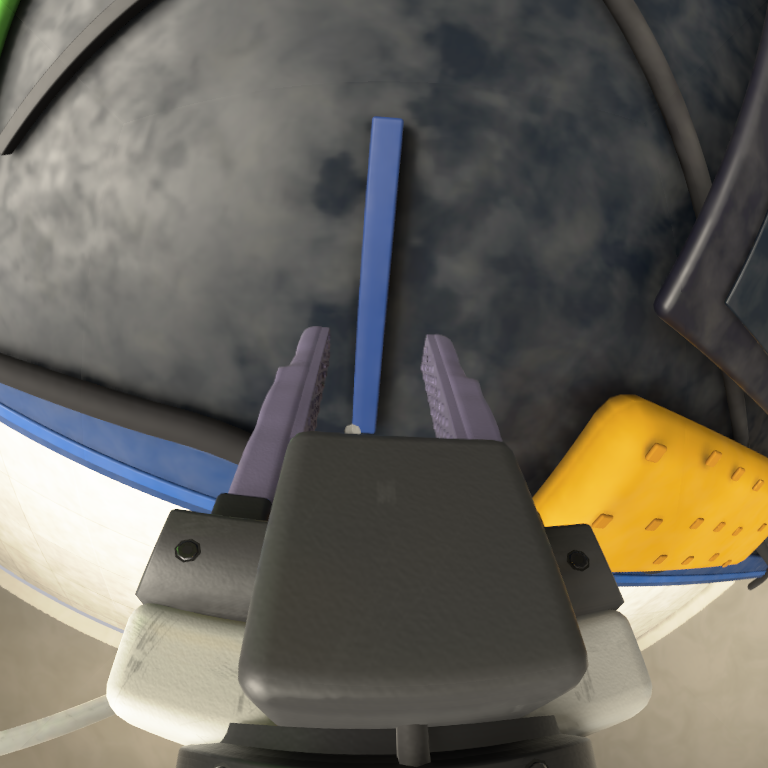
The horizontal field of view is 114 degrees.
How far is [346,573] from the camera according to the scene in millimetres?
32

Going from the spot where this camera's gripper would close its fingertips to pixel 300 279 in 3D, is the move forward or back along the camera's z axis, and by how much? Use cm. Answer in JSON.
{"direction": "forward", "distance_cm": 7.6}

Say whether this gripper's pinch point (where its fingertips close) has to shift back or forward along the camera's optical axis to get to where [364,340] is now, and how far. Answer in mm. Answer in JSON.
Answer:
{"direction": "forward", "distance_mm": 85}

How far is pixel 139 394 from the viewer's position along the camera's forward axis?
28.6 cm

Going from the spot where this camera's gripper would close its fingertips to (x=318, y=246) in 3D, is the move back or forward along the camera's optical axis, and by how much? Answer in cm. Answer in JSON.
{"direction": "forward", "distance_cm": 6.5}

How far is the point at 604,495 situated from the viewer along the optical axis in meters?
0.265

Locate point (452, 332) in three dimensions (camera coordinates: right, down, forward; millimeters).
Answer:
(48, -36, 267)

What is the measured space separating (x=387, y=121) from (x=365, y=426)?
0.210m

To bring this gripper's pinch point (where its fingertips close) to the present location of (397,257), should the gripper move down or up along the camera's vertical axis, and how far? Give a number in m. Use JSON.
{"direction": "up", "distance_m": 0.065}

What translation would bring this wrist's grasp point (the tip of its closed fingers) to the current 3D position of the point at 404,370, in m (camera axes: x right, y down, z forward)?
(0.018, 0.006, 0.114)

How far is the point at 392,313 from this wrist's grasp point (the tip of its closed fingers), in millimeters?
96

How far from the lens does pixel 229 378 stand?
28.1 centimetres

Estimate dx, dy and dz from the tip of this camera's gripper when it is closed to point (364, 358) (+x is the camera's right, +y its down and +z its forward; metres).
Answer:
(-0.010, -0.001, 0.092)

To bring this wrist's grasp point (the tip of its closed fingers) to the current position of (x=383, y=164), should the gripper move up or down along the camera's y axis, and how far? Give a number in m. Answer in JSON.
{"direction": "up", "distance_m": 0.109}

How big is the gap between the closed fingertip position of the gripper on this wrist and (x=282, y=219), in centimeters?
12.0

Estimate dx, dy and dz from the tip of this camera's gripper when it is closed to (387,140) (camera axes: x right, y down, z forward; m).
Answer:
(0.005, -0.122, 0.020)

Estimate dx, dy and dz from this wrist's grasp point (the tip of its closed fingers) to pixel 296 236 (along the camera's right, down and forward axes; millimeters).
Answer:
(-53, -78, 61)

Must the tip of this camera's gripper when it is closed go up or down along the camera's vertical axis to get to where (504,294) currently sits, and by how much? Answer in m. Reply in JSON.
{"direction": "up", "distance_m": 0.046}
